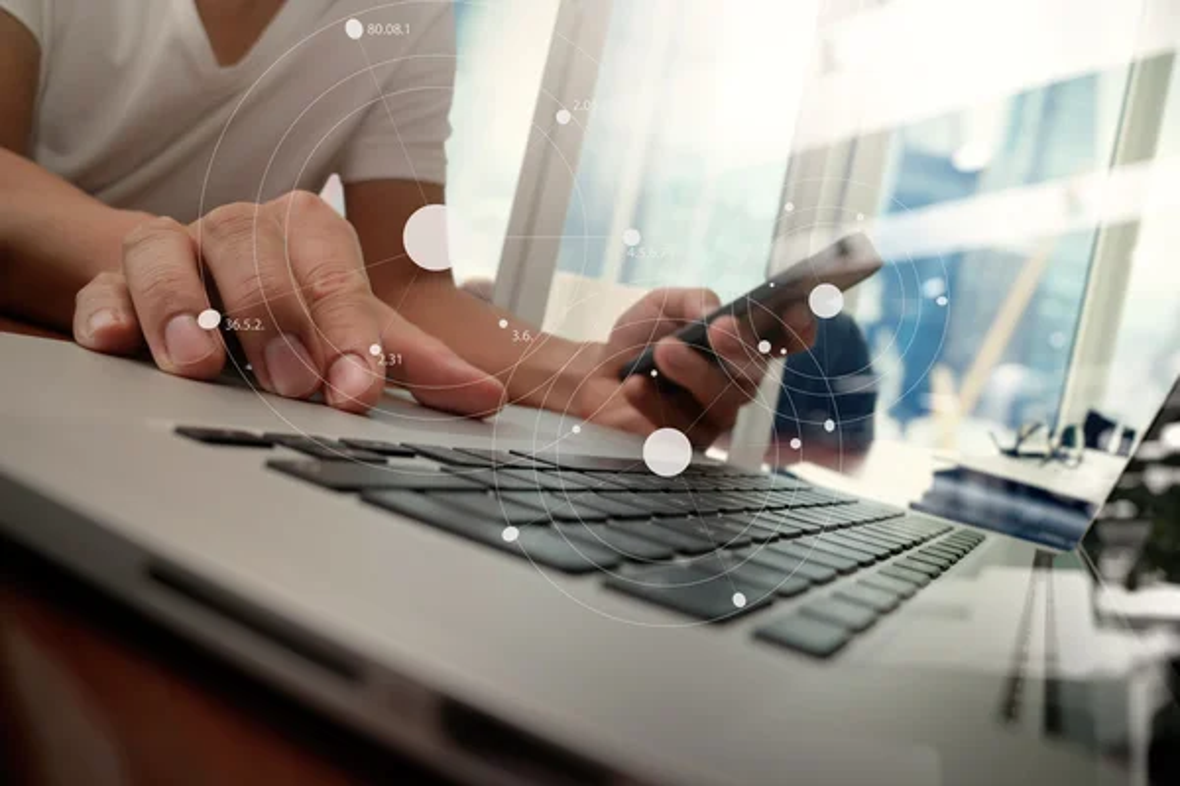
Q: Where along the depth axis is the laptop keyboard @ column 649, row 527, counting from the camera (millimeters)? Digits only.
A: 142
